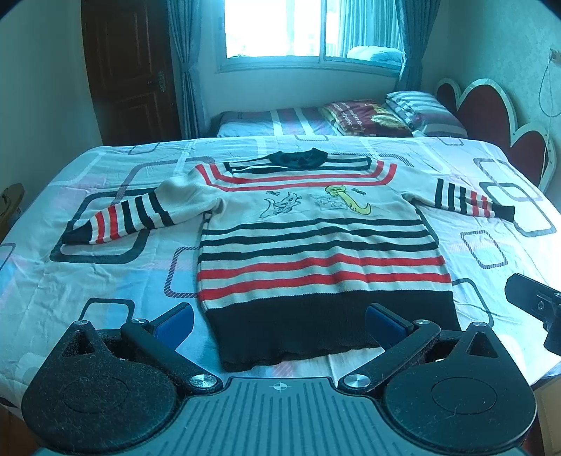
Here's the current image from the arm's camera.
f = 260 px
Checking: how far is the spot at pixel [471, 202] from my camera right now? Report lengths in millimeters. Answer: 532mm
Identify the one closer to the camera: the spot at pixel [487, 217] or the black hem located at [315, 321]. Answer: The black hem located at [315, 321]
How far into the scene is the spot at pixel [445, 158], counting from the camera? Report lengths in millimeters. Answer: 724mm
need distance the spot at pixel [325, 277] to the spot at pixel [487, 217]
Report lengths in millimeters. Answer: 483mm
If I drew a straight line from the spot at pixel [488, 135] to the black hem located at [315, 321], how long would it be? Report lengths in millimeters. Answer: 2008mm
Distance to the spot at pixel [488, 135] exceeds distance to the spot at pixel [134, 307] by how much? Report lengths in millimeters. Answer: 1009mm
